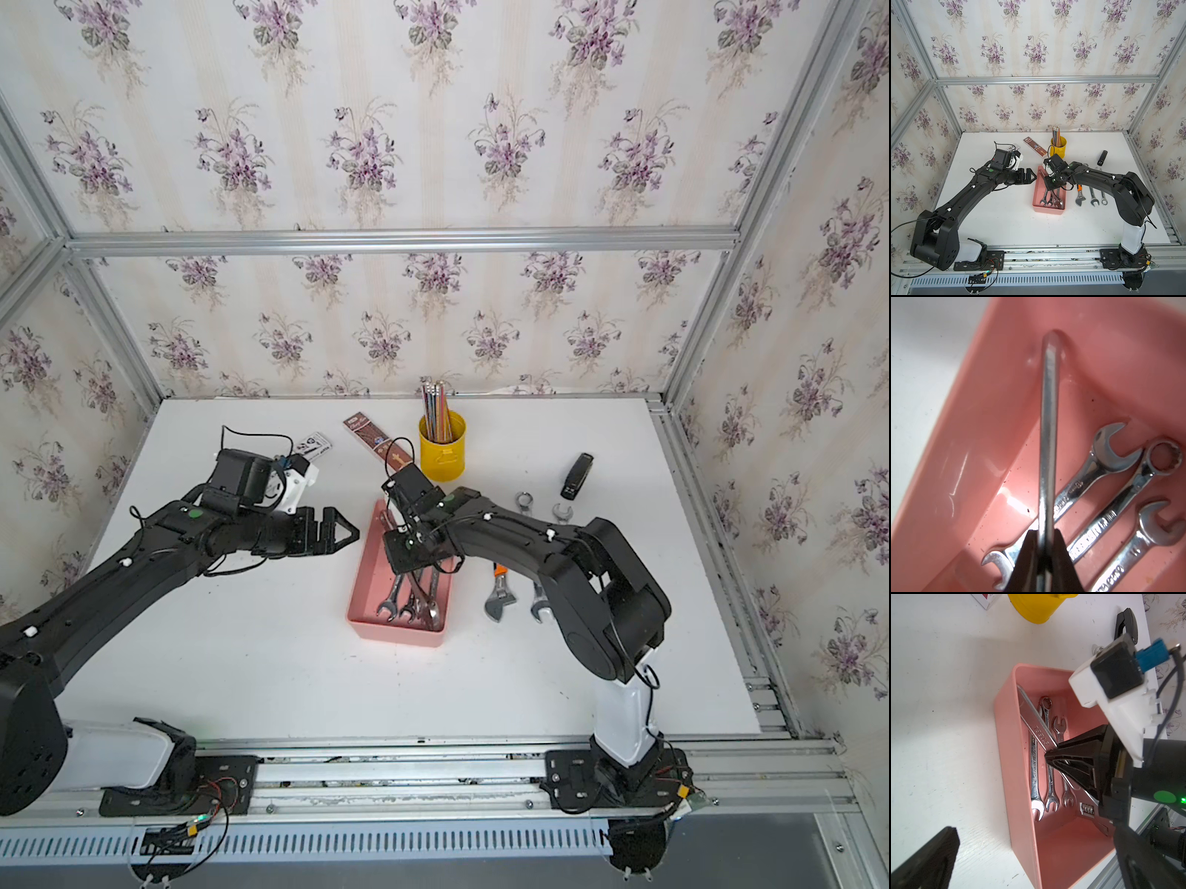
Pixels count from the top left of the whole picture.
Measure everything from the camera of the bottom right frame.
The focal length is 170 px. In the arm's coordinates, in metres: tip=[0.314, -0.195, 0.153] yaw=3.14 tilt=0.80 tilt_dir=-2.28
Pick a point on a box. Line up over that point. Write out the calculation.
Box: at (1005, 757)
Where the gripper would land: (977, 791)
Gap right in the picture ≈ 0.028 m
Gap up in the picture ≈ 0.041 m
Picture right, in the arm's axes = (cos(yaw), sin(yaw)) = (cos(3.14), sin(3.14)) = (-1.000, 0.002)
Picture up, in the arm's axes = (-sin(yaw), cos(yaw)) = (-0.002, -1.000)
Move = gap right · picture right + gap up · picture up = 0.028 · (-1.000, 0.002) + 0.041 · (-0.002, -1.000) = (-0.028, -0.041) m
Goal = tip + move = (0.314, -0.195) + (-0.028, -0.041) = (0.286, -0.236) m
Length of the move = √((-0.028)² + (-0.041)²) = 0.050 m
Lined up to begin with (within 0.02 m)? 0.050 ≥ 0.02, so no
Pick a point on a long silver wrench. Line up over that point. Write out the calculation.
Long silver wrench: at (1037, 727)
Where the gripper would land: (977, 791)
Gap right in the picture ≈ 0.061 m
Gap up in the picture ≈ 0.076 m
Picture right, in the arm's axes = (cos(yaw), sin(yaw)) = (cos(3.14), sin(3.14)) = (-1.000, 0.002)
Picture up, in the arm's axes = (-sin(yaw), cos(yaw)) = (-0.002, -1.000)
Move = gap right · picture right + gap up · picture up = 0.061 · (-1.000, 0.002) + 0.076 · (-0.002, -1.000) = (-0.061, -0.076) m
Goal = tip + move = (0.314, -0.195) + (-0.061, -0.076) = (0.253, -0.271) m
Length of the move = √((-0.061)² + (-0.076)²) = 0.097 m
Lined up to begin with (within 0.02 m)? 0.097 ≥ 0.02, so no
